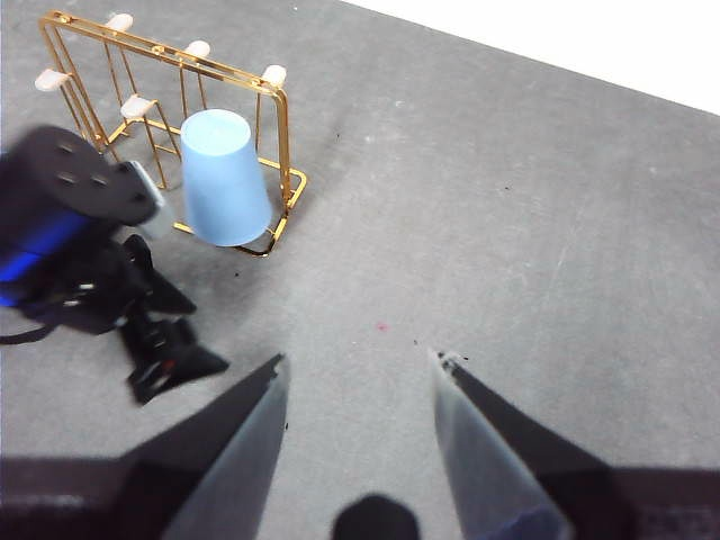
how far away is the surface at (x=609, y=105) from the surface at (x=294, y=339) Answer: Approximately 23.2 inches
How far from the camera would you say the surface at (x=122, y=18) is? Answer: Approximately 19.2 inches
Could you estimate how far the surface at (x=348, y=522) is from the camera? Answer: Approximately 16.3 inches
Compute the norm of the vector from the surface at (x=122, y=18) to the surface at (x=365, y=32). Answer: Approximately 14.8 inches
